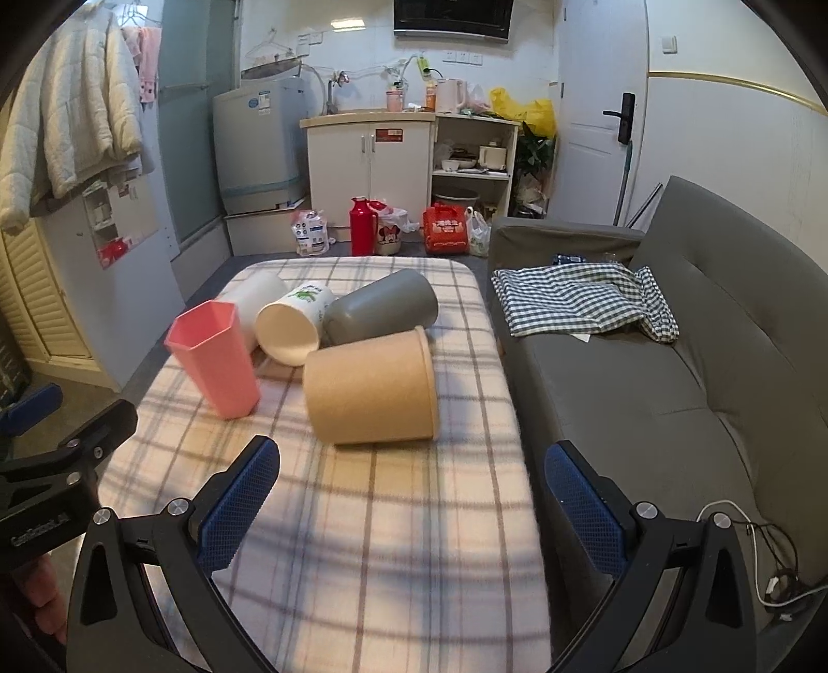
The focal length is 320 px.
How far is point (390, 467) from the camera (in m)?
0.234
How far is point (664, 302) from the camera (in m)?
0.706
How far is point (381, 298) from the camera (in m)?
0.300
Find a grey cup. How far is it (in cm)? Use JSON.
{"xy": [383, 305], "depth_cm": 29.7}
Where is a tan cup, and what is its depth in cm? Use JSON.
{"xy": [373, 389], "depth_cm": 20.6}
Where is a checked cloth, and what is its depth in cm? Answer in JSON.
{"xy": [585, 295], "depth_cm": 75.5}
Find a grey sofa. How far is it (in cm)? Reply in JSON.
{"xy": [672, 372], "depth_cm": 60.4}
